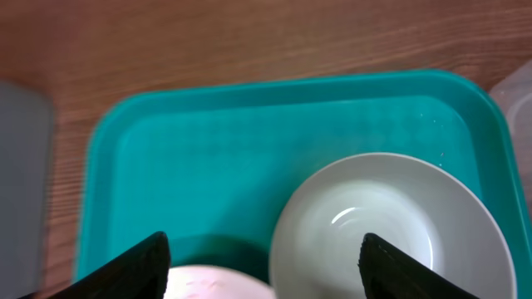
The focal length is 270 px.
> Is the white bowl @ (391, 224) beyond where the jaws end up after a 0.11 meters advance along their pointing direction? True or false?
False
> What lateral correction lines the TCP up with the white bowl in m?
0.087 meters right
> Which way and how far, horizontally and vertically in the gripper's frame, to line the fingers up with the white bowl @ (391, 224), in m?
0.087 meters right; 0.053 meters down
